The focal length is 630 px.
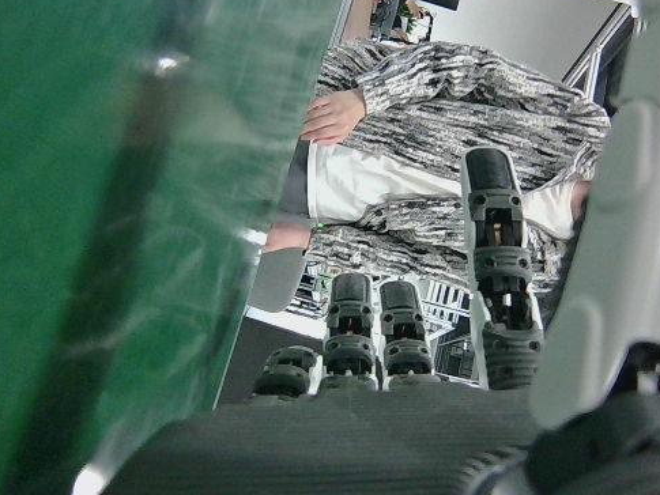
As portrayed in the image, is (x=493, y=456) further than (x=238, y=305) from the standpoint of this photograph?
No

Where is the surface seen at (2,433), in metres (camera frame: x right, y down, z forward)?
(-0.044, 0.025, 0.088)

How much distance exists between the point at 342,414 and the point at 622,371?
0.04 meters

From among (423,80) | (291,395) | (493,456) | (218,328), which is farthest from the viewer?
(423,80)

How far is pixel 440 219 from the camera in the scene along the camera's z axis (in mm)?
1273

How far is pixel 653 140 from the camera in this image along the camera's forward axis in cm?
7.4

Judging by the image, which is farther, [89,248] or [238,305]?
[238,305]

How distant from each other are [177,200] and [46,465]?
5.4 centimetres

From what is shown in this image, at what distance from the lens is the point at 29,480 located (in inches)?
3.95

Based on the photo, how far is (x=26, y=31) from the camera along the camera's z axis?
6.7 centimetres

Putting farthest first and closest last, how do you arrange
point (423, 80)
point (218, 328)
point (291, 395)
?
point (423, 80) → point (218, 328) → point (291, 395)

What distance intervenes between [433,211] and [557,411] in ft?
3.99

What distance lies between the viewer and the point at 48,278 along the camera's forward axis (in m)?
0.09

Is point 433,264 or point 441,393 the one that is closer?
point 441,393

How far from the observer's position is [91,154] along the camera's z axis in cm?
8.9

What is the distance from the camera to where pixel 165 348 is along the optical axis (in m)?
0.15

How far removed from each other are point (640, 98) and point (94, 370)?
9.7cm

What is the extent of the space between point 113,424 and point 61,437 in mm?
25

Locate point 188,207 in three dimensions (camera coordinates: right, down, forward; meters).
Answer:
(-0.031, -0.009, 0.140)

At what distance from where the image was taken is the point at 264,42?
0.16m

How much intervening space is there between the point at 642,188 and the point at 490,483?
4.2 centimetres

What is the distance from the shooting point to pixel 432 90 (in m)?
1.19

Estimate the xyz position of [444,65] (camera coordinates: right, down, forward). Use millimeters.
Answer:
(215, -343, 1171)
